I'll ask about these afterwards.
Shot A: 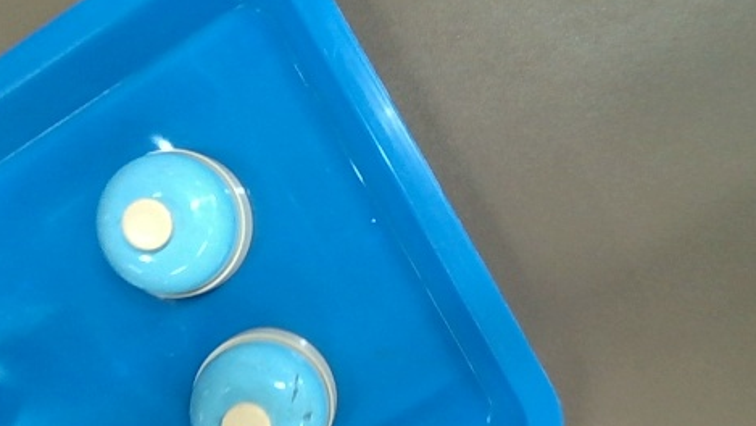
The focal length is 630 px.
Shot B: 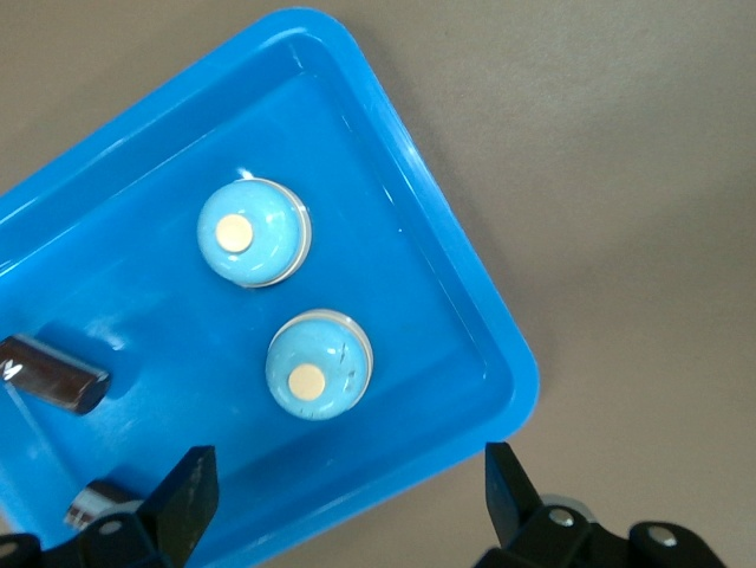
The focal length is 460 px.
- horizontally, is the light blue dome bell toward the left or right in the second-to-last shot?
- left
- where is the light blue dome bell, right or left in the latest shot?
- left
